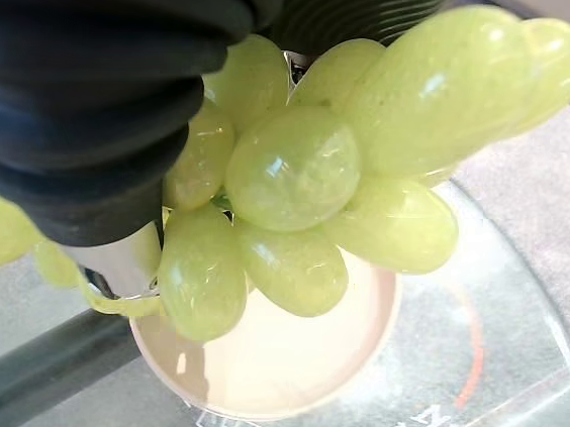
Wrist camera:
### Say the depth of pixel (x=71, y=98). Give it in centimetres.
4.3

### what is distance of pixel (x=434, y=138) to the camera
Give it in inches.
2.7

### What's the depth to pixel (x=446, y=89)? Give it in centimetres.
6.2

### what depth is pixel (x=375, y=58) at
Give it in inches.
3.0

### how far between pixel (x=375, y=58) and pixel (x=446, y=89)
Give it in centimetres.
2.1

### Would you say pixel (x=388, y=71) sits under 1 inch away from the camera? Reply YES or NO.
NO

